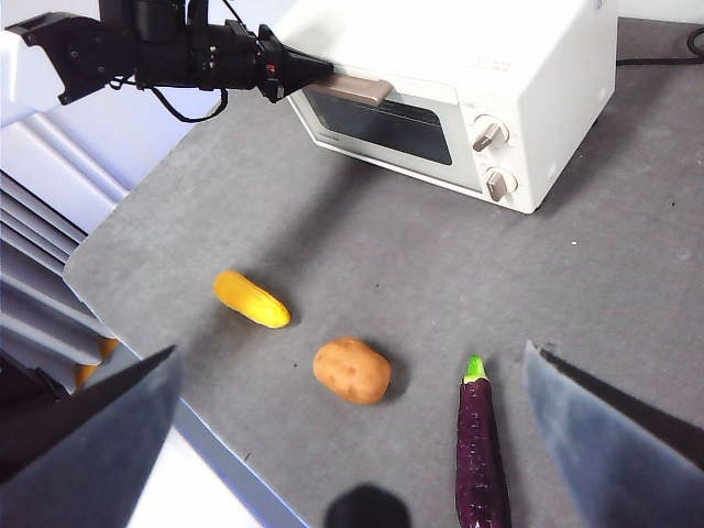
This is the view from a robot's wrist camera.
If a curtain were drawn across the photo starting from the left edge, would the eggplant be hidden before the centre is?
=> No.
To place a cup beside the brown potato on the side away from the eggplant, should it go left or right of the brown potato in the image?
=> Left.
Which of the eggplant or the brown potato leaves more empty space between itself and the bottom of the image?
=> The brown potato.
In standard image coordinates, where y grows downward, which of the eggplant or the brown potato has the larger y value?
=> The eggplant.
